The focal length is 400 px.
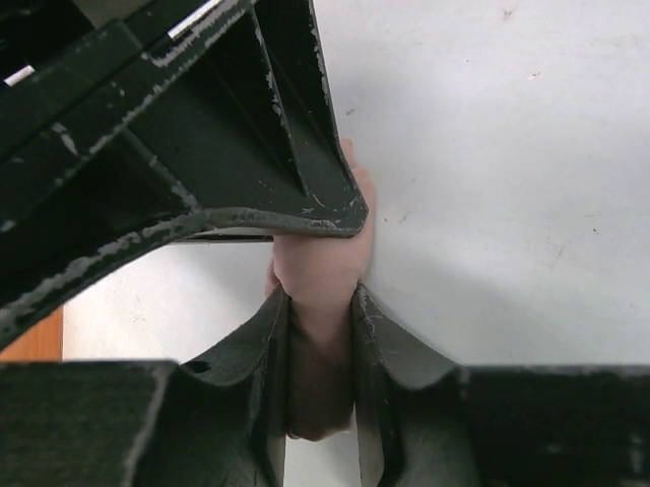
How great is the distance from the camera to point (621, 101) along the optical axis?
0.106 meters

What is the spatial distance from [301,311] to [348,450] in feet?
0.219

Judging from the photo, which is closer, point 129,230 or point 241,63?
point 129,230

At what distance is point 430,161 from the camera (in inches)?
5.53

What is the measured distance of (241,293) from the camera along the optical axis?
0.200 metres

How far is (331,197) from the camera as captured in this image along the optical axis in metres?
0.121

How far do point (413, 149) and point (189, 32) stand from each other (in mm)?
96

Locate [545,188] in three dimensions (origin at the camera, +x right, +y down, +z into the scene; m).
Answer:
(0.064, -0.017, 0.116)

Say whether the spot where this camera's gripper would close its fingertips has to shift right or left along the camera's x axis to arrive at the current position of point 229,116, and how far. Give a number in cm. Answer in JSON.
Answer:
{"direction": "left", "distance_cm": 2.1}

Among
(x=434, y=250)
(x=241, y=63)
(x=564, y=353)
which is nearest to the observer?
(x=241, y=63)

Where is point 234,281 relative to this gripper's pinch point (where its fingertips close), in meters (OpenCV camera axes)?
(-0.047, 0.000, 0.054)

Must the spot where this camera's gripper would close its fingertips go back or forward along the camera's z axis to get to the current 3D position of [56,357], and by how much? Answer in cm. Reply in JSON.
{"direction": "forward", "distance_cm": 19.4}

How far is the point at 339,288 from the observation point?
0.408 feet

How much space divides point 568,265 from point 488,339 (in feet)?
0.105

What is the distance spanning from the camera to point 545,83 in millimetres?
118

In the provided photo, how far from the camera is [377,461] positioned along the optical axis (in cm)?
8.1

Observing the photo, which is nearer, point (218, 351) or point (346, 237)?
point (218, 351)

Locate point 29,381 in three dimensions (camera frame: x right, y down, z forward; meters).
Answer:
(-0.026, 0.012, 0.034)

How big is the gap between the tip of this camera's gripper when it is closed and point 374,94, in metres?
0.081

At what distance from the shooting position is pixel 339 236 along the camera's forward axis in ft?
0.415

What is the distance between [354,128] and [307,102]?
0.054 metres

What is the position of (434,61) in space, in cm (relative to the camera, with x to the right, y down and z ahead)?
(3.8, -6.7, 14.3)

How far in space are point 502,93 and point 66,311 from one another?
0.382 m

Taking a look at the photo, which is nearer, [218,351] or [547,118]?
[218,351]

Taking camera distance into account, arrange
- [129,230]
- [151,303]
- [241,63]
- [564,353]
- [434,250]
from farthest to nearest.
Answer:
[151,303] > [434,250] > [564,353] > [241,63] > [129,230]

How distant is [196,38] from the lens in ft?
0.215
